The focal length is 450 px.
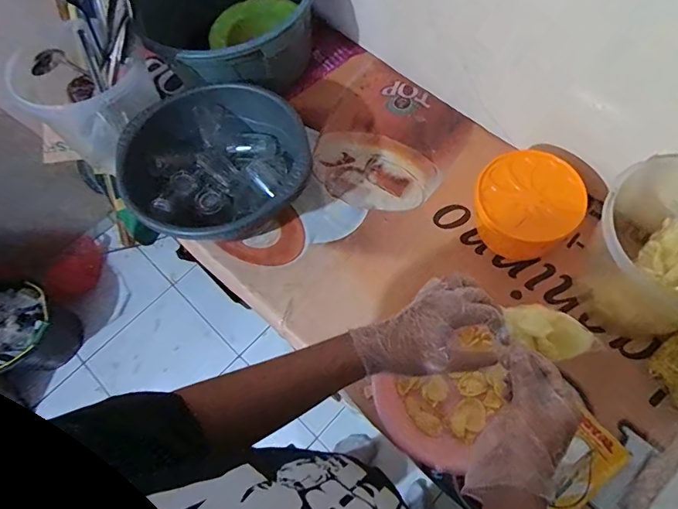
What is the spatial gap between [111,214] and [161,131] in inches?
41.62

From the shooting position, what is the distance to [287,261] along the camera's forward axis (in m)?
0.92

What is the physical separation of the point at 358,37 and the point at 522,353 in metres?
0.92

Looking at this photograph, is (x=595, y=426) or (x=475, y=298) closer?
(x=475, y=298)

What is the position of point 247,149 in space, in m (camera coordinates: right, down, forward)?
(-0.193, -0.226, 0.989)

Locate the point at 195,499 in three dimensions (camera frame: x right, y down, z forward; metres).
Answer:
(-0.089, 0.153, 0.289)

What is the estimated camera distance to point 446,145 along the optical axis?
3.263 feet

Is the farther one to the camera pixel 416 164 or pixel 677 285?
pixel 416 164

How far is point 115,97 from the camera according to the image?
867 mm

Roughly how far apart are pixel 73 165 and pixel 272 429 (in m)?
1.51

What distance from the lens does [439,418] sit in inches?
29.81

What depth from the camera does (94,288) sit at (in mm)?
1762

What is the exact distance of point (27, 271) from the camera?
5.537 feet

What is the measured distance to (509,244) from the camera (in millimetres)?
876

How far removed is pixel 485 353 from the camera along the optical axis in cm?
48.2

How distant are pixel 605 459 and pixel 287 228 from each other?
706mm

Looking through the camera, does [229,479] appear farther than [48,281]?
No

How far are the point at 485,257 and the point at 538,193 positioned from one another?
157 mm

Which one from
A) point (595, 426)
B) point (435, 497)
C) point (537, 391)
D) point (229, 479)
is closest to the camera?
point (229, 479)

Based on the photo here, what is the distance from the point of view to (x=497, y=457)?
0.43 metres

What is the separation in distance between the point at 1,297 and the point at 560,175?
1.67m

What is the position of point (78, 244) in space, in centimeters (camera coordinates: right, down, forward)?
(-97.0, -3.6, 177.5)

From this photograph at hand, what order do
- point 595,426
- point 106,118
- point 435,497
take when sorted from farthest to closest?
point 435,497 → point 106,118 → point 595,426
